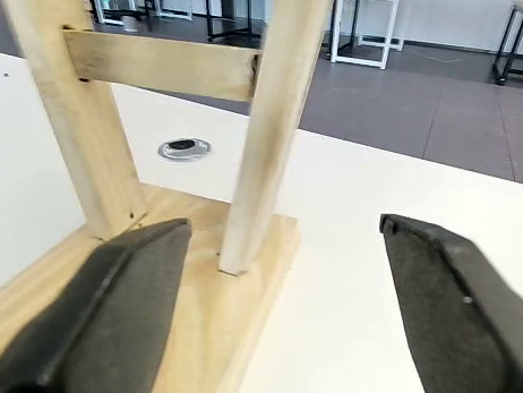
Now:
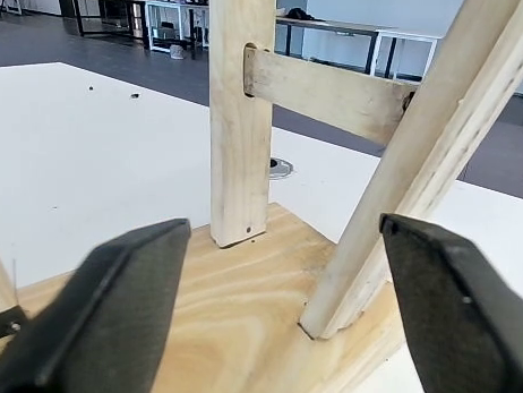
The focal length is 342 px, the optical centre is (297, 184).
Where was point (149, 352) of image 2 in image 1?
on the gripper
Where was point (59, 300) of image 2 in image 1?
on the gripper
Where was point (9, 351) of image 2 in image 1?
on the gripper
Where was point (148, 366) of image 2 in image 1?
on the gripper
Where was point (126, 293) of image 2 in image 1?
on the gripper
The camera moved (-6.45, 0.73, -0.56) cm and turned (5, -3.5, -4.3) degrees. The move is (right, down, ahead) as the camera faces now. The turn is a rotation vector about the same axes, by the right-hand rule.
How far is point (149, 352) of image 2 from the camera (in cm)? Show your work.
In image 1: it moves with the camera, so can't triangulate
Depth: about 7.6 cm
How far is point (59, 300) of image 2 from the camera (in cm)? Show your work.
In image 1: it moves with the camera, so can't triangulate
Depth: about 6.0 cm
